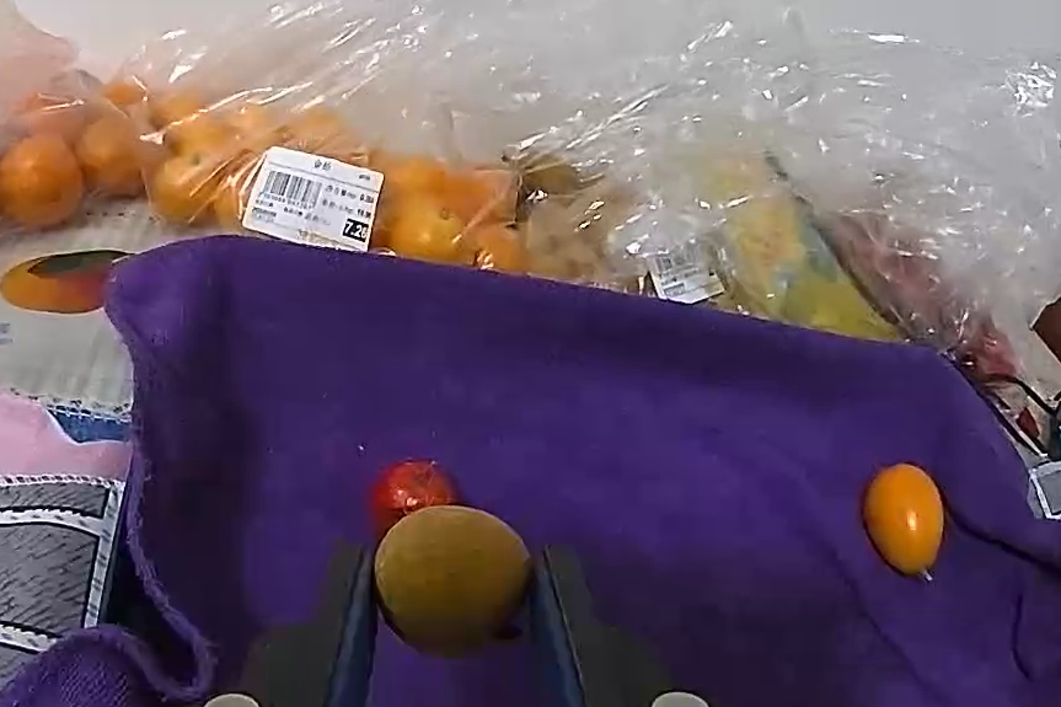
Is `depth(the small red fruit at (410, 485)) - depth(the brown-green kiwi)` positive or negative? positive
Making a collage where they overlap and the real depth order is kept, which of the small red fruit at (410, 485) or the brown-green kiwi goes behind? the small red fruit
